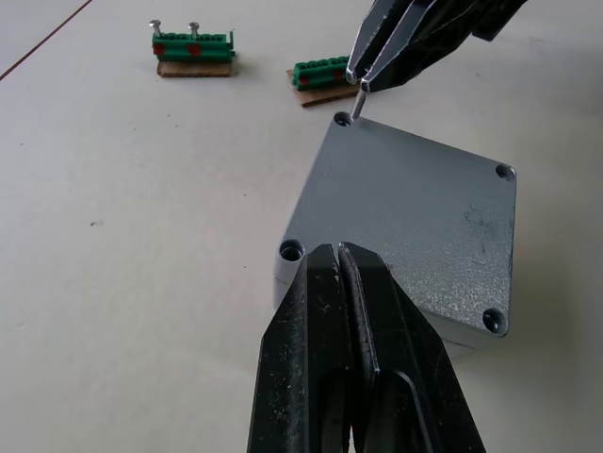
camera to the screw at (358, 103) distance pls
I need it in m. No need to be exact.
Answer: 0.14
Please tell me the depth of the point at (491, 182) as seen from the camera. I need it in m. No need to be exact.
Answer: 0.14
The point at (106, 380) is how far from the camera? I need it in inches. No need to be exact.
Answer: 6
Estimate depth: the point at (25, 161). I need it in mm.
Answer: 189
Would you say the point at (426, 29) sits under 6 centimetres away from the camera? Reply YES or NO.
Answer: NO
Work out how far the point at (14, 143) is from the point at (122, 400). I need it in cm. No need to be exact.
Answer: 15
